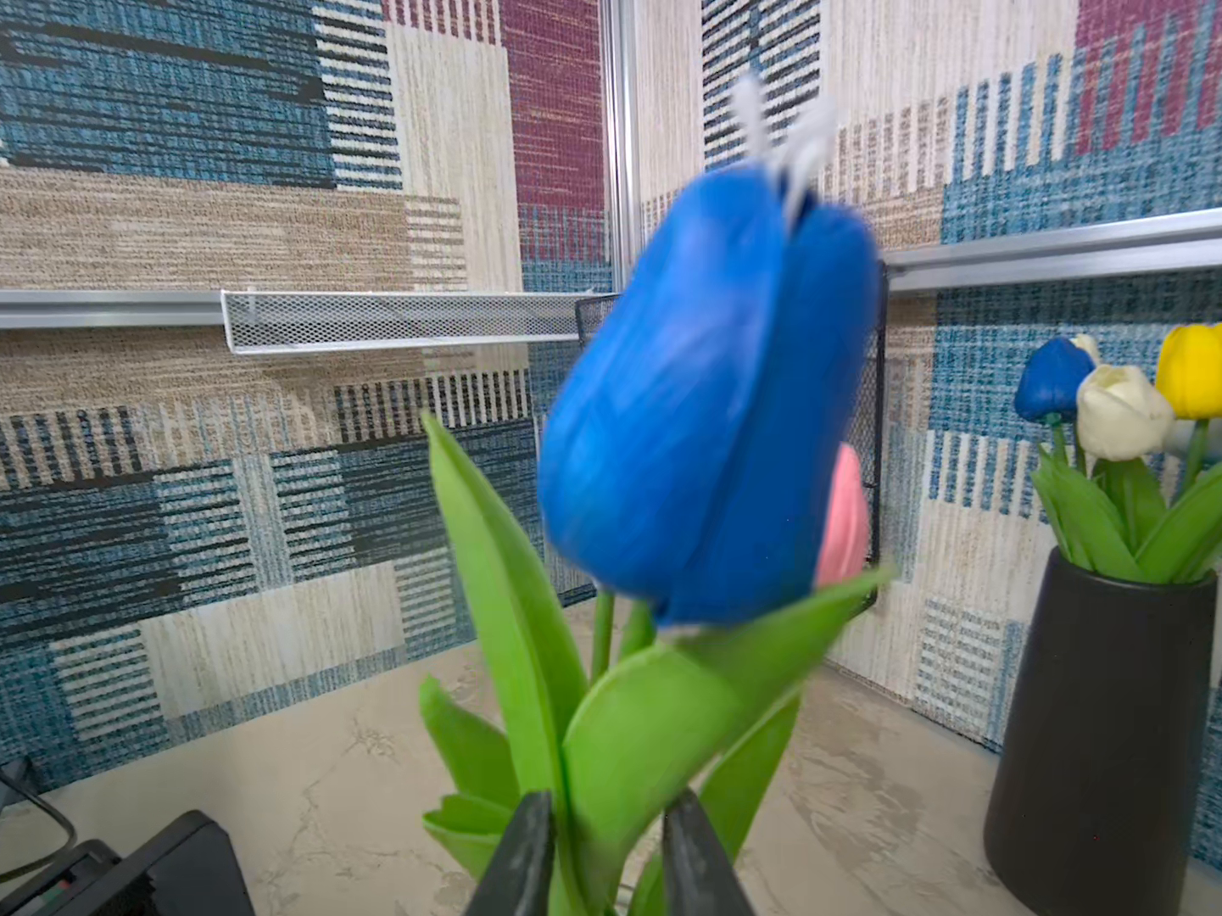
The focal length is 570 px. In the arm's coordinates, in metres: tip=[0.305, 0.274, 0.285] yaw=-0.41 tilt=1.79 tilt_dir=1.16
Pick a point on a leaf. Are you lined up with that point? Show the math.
Leaf: pixel (474, 747)
Spot straight below the gripper: (603, 830)
Error right in the image ≈ -0.029 m
Error up in the image ≈ 0.032 m
Image right, in the arm's axes = (cos(yaw), sin(yaw)) = (cos(-0.41), sin(-0.41)) = (0.917, -0.399)
Image up, in the arm's axes = (-sin(yaw), cos(yaw)) = (0.399, 0.917)
Move = error right * image right + error up * image up = -0.029 * (0.917, -0.399) + 0.032 * (0.399, 0.917) = (-0.014, 0.041) m
New position = tip + move = (0.305, 0.274) + (-0.014, 0.041) = (0.291, 0.315) m
Distance to move = sqrt((-0.014)^2 + 0.041^2) = 0.043 m
Lined up (within 0.02 m)? 0.043 >= 0.02, so no
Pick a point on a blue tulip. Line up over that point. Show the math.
Blue tulip: pixel (1056, 369)
Spot straight below the gripper: (603, 830)
Error right in the image ≈ 0.242 m
Error up in the image ≈ 0.229 m
Image right, in the arm's axes = (cos(yaw), sin(yaw)) = (cos(-0.41), sin(-0.41)) = (0.917, -0.399)
Image up, in the arm's axes = (-sin(yaw), cos(yaw)) = (0.399, 0.917)
Move = error right * image right + error up * image up = 0.242 * (0.917, -0.399) + 0.229 * (0.399, 0.917) = (0.313, 0.113) m
New position = tip + move = (0.305, 0.274) + (0.313, 0.113) = (0.618, 0.387) m
Distance to move = sqrt(0.313^2 + 0.113^2) = 0.333 m
Lined up before moving (within 0.02 m)? 0.333 >= 0.02, so no
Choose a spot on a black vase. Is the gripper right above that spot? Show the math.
Black vase: pixel (1090, 814)
Spot straight below the gripper: (603, 830)
Error right in the image ≈ 0.271 m
Error up in the image ≈ 0.195 m
Image right, in the arm's axes = (cos(yaw), sin(yaw)) = (cos(-0.41), sin(-0.41)) = (0.917, -0.399)
Image up, in the arm's axes = (-sin(yaw), cos(yaw)) = (0.399, 0.917)
Move = error right * image right + error up * image up = 0.271 * (0.917, -0.399) + 0.195 * (0.399, 0.917) = (0.326, 0.071) m
New position = tip + move = (0.305, 0.274) + (0.326, 0.071) = (0.631, 0.345) m
Distance to move = sqrt(0.326^2 + 0.071^2) = 0.334 m
Lined up (within 0.02 m)? 0.334 >= 0.02, so no
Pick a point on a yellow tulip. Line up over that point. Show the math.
Yellow tulip: pixel (1208, 362)
Spot straight below the gripper: (603, 830)
Error right in the image ≈ 0.283 m
Error up in the image ≈ 0.190 m
Image right, in the arm's axes = (cos(yaw), sin(yaw)) = (cos(-0.41), sin(-0.41)) = (0.917, -0.399)
Image up, in the arm's axes = (-sin(yaw), cos(yaw)) = (0.399, 0.917)
Move = error right * image right + error up * image up = 0.283 * (0.917, -0.399) + 0.190 * (0.399, 0.917) = (0.335, 0.061) m
New position = tip + move = (0.305, 0.274) + (0.335, 0.061) = (0.640, 0.335) m
Distance to move = sqrt(0.335^2 + 0.061^2) = 0.341 m
Lined up before moving (within 0.02 m)? 0.341 >= 0.02, so no
